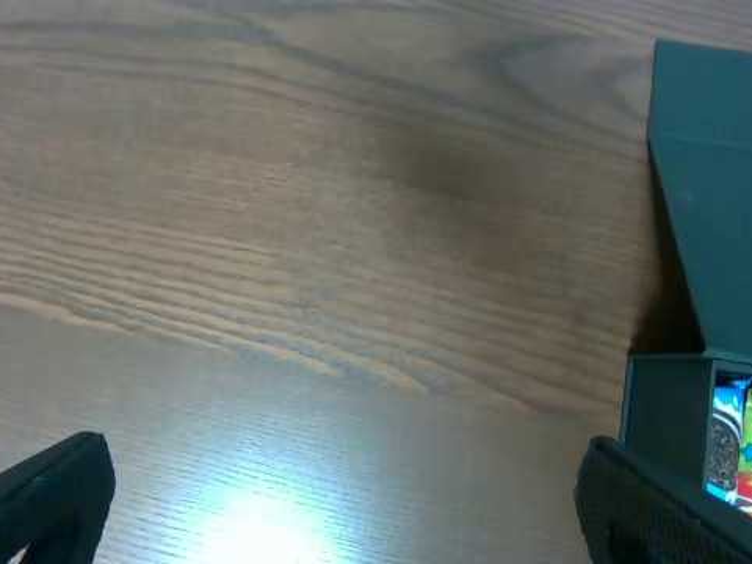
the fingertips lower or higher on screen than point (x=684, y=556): higher
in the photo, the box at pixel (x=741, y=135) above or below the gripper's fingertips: above
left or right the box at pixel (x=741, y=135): right
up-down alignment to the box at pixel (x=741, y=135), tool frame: up: 0.6 centimetres
